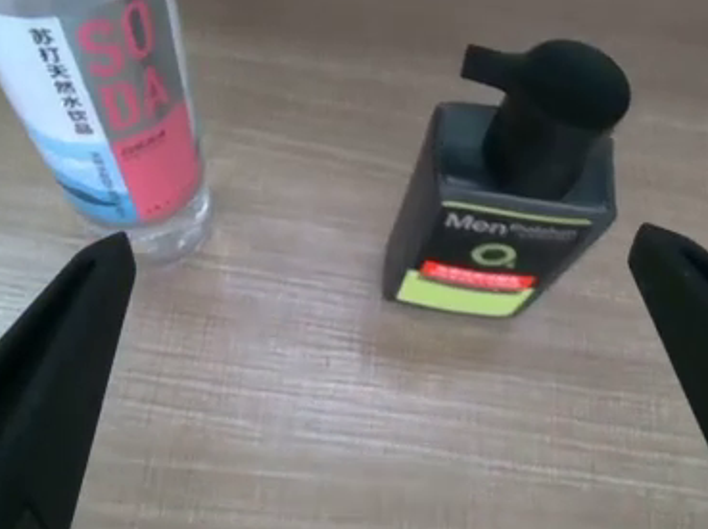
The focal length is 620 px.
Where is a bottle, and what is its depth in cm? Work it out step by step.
Pixel: (509, 207)
Edges: (423, 149), (614, 216)
Size in the image = sqrt((614 - 423)^2 + (216 - 149)^2) = 202 px
Physical size ≈ 6.7 cm
Depth = focal length * physical size / size in the image = 620 * 6.7 / 202 = 20.6 cm
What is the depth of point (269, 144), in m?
0.313
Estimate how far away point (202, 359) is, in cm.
26.7
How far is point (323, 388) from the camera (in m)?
0.268
